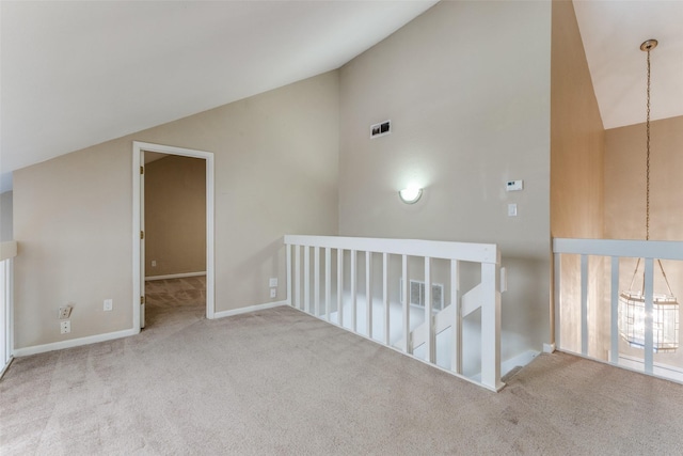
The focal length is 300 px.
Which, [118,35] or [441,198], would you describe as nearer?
[118,35]

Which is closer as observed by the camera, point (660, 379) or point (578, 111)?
point (660, 379)

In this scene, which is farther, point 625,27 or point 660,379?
point 625,27

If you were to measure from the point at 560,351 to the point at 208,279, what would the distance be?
3431 mm

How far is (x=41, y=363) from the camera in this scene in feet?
7.59

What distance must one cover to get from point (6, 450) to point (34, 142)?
5.91 ft

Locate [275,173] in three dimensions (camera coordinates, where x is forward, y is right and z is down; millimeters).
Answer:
(3910, -845, -701)

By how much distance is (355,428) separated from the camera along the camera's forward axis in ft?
5.00

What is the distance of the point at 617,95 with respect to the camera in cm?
360

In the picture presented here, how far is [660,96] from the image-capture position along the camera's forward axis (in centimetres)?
346

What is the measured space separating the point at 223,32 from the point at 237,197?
6.78 feet

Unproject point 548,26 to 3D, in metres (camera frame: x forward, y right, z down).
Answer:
(2.46, 1.68, -1.64)

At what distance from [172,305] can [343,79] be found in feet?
13.0

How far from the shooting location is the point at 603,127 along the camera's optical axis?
406cm

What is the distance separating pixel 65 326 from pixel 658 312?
527 centimetres

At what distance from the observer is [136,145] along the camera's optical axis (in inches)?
116

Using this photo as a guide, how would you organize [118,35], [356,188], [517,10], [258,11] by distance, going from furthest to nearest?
[356,188] → [517,10] → [258,11] → [118,35]

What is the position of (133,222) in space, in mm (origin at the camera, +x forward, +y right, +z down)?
(2943, -2013, -52)

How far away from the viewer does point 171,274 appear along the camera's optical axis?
19.7 ft

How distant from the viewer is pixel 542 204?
2.50 m

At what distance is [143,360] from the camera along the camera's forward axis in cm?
234

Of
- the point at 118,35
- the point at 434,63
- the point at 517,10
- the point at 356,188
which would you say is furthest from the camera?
the point at 356,188

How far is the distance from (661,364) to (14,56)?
6117 millimetres
